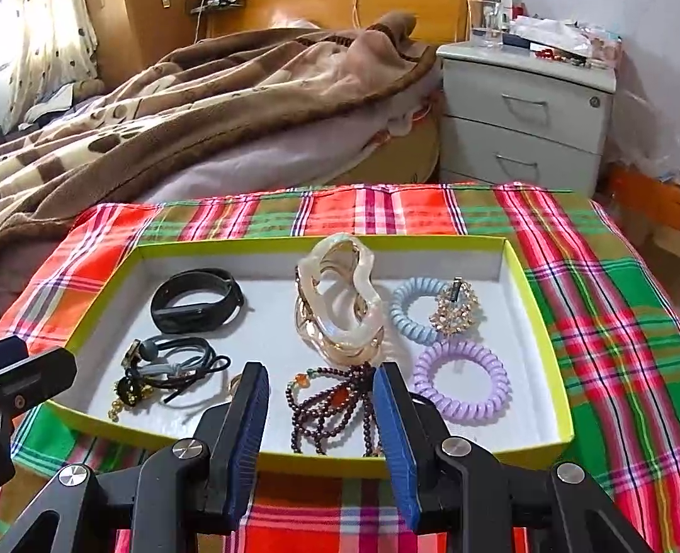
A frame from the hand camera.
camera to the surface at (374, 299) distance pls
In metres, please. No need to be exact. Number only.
0.21
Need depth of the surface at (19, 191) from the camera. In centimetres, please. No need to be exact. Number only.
62
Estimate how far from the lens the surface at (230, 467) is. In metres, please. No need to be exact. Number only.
0.07
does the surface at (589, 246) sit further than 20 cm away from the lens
Yes.
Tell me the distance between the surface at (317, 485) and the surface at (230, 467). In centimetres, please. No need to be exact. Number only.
11
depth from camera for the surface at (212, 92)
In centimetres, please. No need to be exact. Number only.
94
